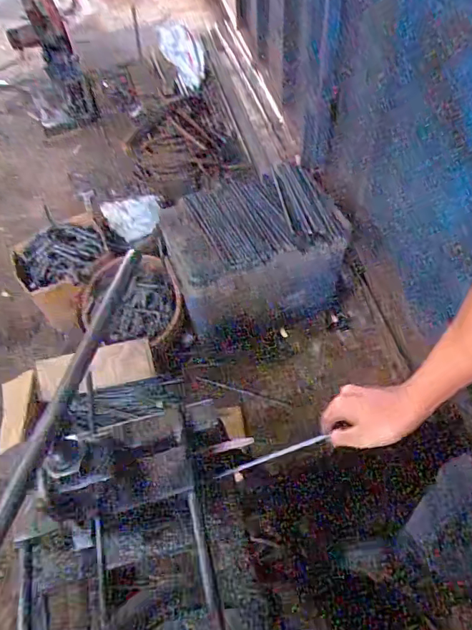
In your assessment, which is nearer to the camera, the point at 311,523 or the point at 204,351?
the point at 311,523

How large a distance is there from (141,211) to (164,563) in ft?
4.52

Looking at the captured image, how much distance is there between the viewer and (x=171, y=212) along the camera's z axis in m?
1.44

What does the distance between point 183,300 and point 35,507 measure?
3.018ft

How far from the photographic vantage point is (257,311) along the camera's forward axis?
138.3 cm

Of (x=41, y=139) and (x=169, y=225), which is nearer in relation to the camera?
(x=169, y=225)

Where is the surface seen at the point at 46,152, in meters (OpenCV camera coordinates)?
(-1.032, -0.888, 2.618)

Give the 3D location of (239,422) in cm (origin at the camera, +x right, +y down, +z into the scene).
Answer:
(0.9, 31.4, 140.7)

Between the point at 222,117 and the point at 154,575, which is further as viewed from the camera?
the point at 222,117

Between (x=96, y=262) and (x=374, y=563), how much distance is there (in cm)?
128.1

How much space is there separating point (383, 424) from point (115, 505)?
33.5cm

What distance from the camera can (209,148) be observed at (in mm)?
2073

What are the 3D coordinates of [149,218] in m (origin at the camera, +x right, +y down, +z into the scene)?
(-0.312, -0.348, 1.737)

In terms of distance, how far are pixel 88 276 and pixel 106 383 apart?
0.39m

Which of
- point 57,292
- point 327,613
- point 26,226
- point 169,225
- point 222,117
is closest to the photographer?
point 327,613

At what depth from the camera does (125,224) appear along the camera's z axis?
1712mm

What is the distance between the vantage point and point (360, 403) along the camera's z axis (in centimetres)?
55.5

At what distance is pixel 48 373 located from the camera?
138.2cm

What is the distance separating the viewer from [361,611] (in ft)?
1.77

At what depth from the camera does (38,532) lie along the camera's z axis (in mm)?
559

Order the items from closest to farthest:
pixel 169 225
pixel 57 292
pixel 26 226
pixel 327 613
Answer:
pixel 327 613 < pixel 169 225 < pixel 57 292 < pixel 26 226

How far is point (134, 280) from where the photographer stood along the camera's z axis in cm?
148.6

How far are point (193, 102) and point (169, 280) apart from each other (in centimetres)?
98.0
